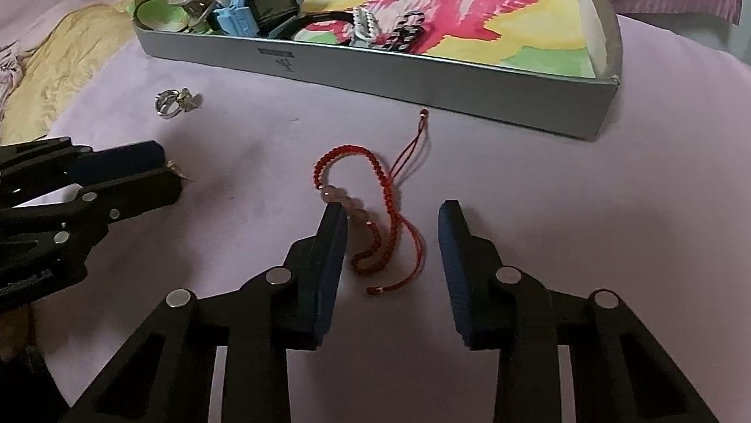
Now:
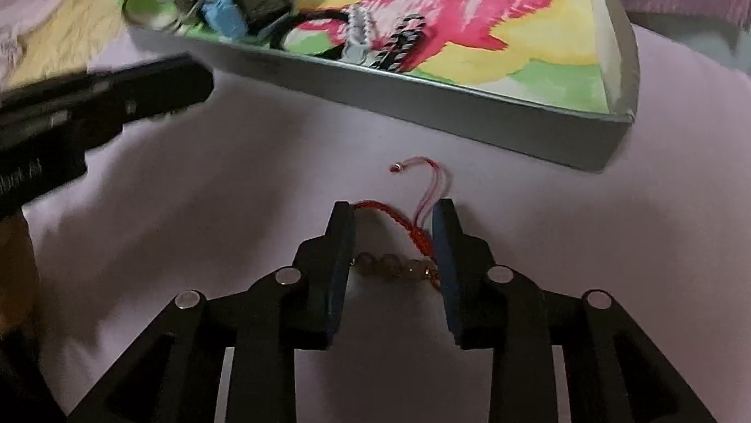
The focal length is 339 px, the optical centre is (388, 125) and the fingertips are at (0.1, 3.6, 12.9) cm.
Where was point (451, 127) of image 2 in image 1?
[450, 103]
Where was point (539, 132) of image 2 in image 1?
[531, 101]
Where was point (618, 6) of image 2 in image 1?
out of view
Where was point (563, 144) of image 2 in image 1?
[554, 112]
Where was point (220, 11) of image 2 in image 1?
[232, 13]
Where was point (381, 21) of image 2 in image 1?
[383, 20]
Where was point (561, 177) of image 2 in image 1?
[555, 146]
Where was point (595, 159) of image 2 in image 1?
[585, 126]
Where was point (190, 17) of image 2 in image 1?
[201, 23]
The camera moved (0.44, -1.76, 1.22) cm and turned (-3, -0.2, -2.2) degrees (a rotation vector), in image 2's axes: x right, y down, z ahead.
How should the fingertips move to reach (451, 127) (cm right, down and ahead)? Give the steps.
Same point in image 1: (450, 103)
Lens distortion: small
Corrected for the turn = (450, 103) rotated by (3, 0.2, 2.2) degrees = (453, 88)
Disparity in y = 88 − 127 = -39 px
Pixels from centre = 88 − 125 = -37 px
Depth = (focal length × move down − pixels from centre × move ahead) ÷ disparity = (339 × (-1.76) − (-37) × 1.22) ÷ (-39) = (-596.64 − (-45.14)) ÷ (-39) = -551.5 ÷ (-39) = 14.1 cm
Right of the camera = (x − centre x) × depth ÷ focal length = (451 − 388) × 14.1 ÷ 339 = 2.6 cm
Down from the camera = (y − centre y) × depth ÷ focal length = (127 − 125) × 14.1 ÷ 339 = 0.1 cm
Offset = (right, down, depth) − fingertips = (2.6, 0.1, 14.1) − (0.1, 3.6, 12.9) = (2.5, -3.5, 1.2) cm
Would closing now pinch that exact spot? no
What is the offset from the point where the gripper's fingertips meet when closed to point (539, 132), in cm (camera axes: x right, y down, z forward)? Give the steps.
Same point in image 1: (531, 101)
Lens distortion: small
Corrected for the turn = (531, 101) rotated by (3, 0.2, 2.2) degrees = (534, 89)
Disparity in y = 89 − 132 = -43 px
Pixels from centre = 89 − 125 = -36 px
Depth = (focal length × move down − pixels from centre × move ahead) ÷ disparity = (339 × (-1.76) − (-36) × 1.22) ÷ (-43) = (-596.64 − (-43.92)) ÷ (-43) = -552.72 ÷ (-43) = 12.9 cm
Right of the camera ≈ 6.2 cm
Down from the camera ≈ 0.3 cm
Offset = (right, down, depth) − fingertips = (6.2, 0.3, 12.9) − (0.1, 3.6, 12.9) = (6.1, -3.3, 0.0) cm
Would closing now pinch that exact spot? no
